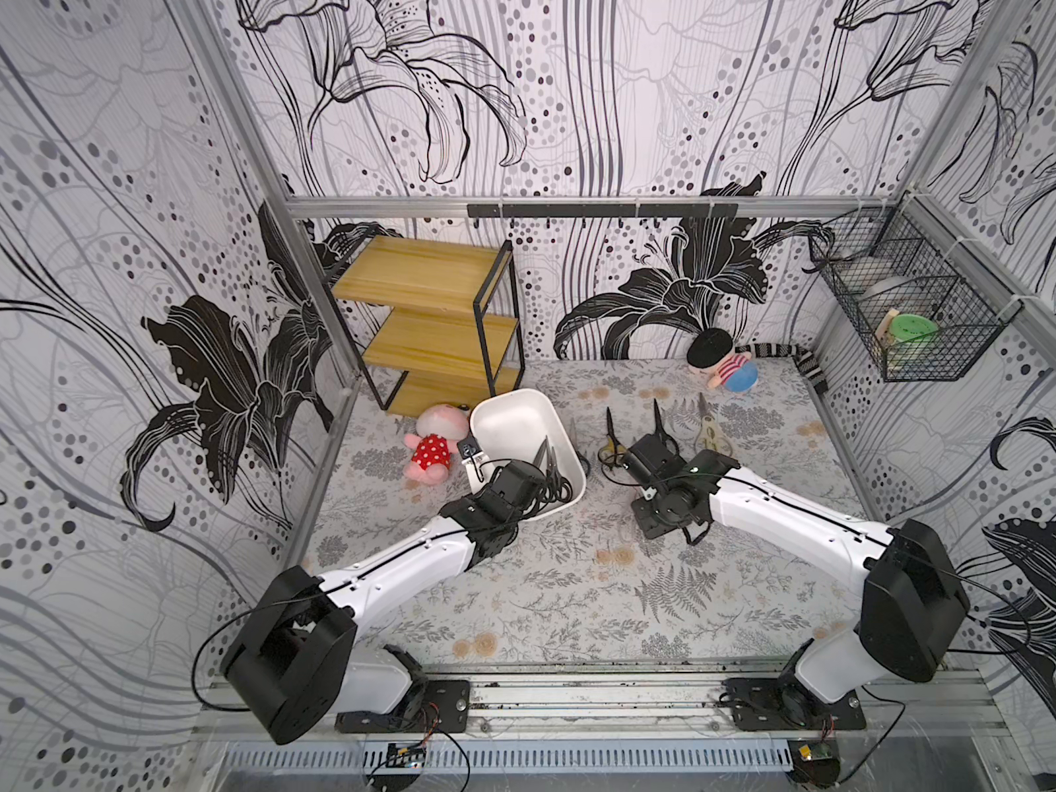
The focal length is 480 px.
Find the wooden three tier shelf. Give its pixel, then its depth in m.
(425, 325), 1.068 m
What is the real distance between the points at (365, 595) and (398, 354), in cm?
62.9
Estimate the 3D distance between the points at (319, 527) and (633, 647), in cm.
64.2
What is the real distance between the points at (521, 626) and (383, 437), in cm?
52.5
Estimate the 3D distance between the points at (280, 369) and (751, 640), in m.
1.01
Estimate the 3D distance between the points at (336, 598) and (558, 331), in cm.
87.2
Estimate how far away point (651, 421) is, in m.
1.12
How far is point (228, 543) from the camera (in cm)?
82.2
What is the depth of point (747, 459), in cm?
105.1
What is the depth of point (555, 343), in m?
1.24
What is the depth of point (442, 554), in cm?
55.4
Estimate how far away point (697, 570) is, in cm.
89.4
